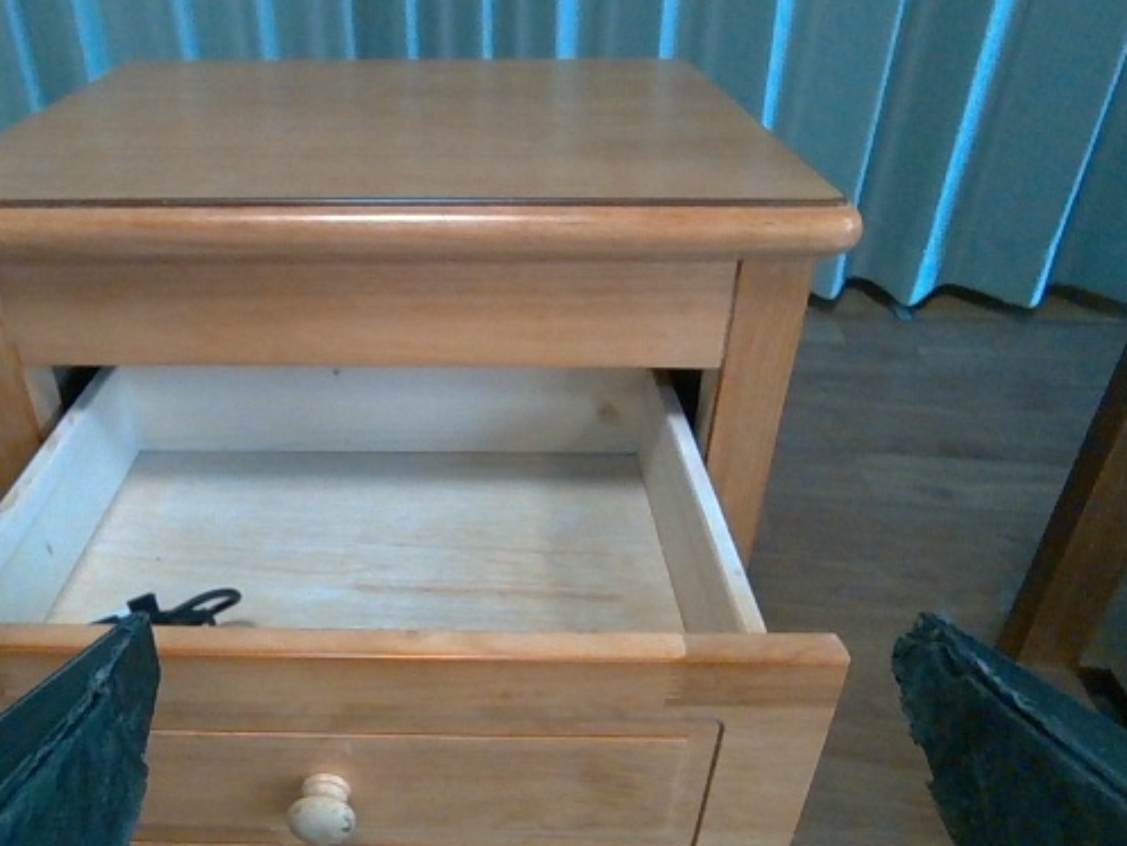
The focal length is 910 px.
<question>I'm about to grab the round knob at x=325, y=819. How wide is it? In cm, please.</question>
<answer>Approximately 2.3 cm.</answer>
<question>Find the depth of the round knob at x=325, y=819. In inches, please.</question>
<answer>Roughly 12.9 in from the viewpoint.</answer>
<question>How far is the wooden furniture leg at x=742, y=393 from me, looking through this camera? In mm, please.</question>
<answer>I'd say 480 mm.</answer>
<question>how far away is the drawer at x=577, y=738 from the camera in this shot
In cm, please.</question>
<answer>32.7 cm from the camera.</answer>
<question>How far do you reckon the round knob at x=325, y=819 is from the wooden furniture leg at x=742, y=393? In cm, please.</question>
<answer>Around 30.1 cm, point to point.</answer>
